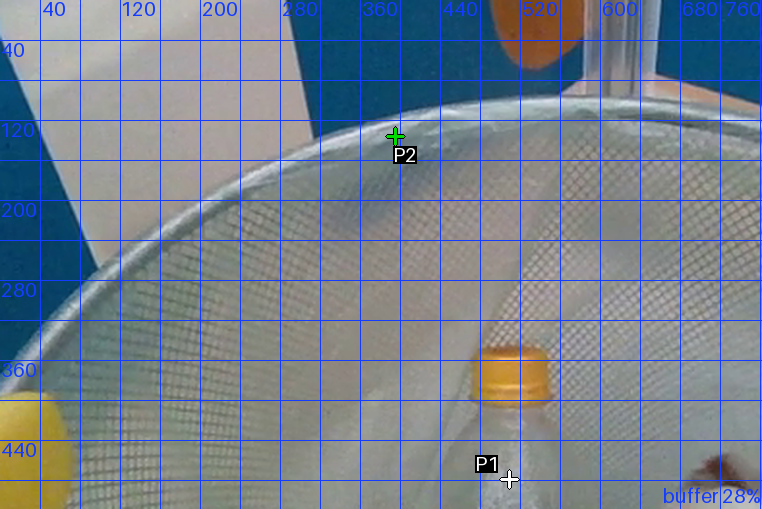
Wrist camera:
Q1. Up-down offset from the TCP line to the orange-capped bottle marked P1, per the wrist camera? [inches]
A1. 6.6 inches down

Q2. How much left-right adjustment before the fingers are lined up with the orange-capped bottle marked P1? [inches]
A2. 1.1 inches to the right

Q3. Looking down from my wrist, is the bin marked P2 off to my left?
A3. Yes

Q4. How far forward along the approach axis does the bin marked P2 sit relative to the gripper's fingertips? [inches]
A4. Roughly 6.4 inches

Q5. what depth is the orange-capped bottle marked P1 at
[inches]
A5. Roughly 11.4 inches

